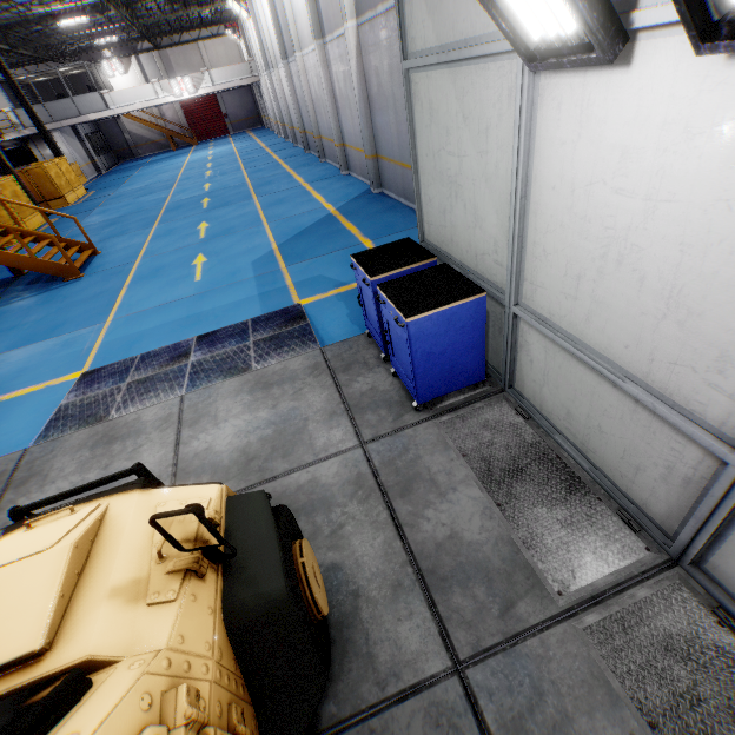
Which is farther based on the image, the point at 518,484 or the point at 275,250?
the point at 275,250

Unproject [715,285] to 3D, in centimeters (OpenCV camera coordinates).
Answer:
(168, -39, 182)

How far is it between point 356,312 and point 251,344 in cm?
181

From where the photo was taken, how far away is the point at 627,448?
8.96 feet

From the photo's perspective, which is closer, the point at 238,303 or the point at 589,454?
the point at 589,454

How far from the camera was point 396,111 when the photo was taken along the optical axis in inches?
365

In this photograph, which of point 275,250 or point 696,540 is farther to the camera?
point 275,250

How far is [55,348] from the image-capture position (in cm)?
758

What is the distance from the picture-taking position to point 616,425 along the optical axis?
276cm

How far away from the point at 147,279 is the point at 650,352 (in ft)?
35.2

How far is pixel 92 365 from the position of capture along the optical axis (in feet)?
22.1

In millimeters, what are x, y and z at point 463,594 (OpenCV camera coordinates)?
(684, 1613, 2664)

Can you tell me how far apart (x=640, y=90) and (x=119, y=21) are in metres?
42.3

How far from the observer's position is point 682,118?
1718mm

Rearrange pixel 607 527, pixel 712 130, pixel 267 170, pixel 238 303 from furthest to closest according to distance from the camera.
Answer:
pixel 267 170 > pixel 238 303 > pixel 607 527 > pixel 712 130

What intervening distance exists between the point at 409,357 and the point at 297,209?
34.5ft

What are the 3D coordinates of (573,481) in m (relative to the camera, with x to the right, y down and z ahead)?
(1.74, 0.96, 3.17)

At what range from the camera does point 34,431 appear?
5501 millimetres

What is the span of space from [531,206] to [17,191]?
80.9ft

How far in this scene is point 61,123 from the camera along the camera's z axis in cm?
2934

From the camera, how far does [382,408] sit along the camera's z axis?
14.0 feet

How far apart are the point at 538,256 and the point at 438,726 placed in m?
3.19

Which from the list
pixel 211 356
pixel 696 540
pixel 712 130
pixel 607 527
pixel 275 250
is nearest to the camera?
pixel 712 130
